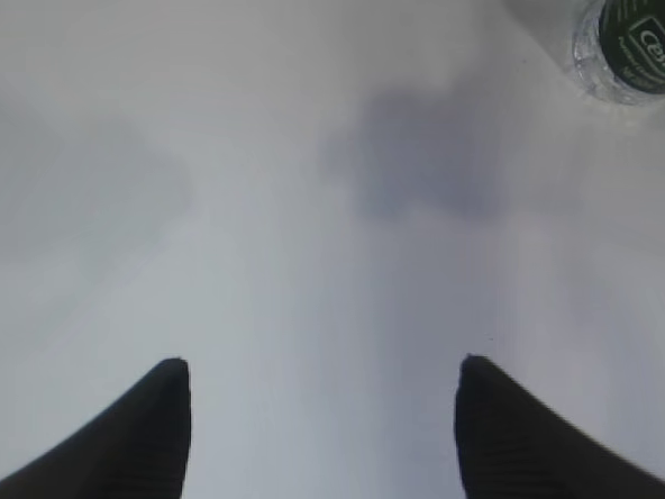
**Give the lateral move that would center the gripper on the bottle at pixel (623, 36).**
My estimate is 0.135 m right.

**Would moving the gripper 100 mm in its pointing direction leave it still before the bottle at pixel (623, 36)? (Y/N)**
Y.

